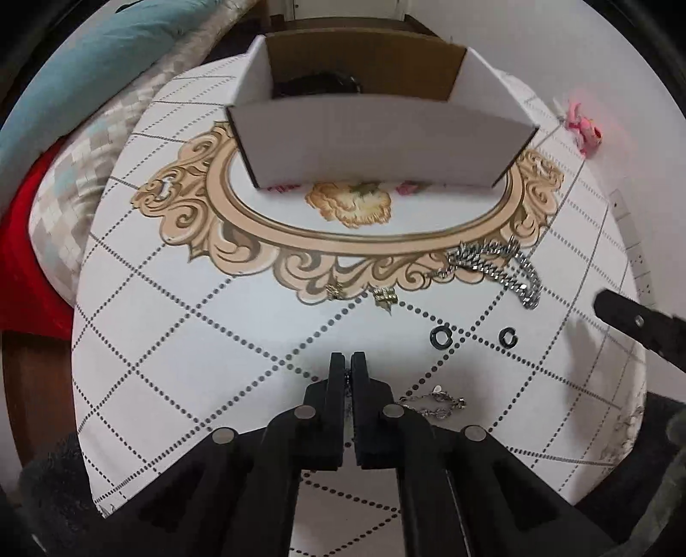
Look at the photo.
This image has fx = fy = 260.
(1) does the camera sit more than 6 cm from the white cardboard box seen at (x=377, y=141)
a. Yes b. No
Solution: a
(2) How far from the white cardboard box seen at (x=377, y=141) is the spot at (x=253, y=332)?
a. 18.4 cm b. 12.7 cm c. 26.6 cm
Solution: b
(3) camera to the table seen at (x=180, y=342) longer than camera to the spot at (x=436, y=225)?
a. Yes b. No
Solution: b
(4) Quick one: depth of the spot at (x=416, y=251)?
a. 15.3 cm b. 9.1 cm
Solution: a
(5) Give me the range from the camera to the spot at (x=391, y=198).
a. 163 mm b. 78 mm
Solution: a
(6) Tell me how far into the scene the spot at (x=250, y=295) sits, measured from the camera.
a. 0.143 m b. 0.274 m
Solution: a
